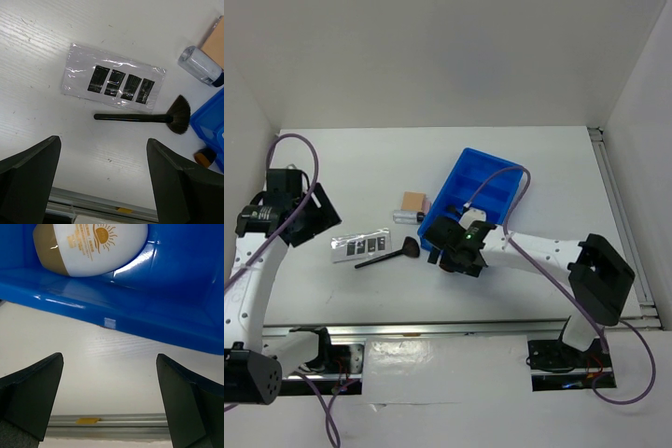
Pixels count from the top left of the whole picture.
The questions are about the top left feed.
Input: fingers to the black fan brush at pixel <149, 118> how far
Options: 310 mm | 220 mm
Output: 220 mm
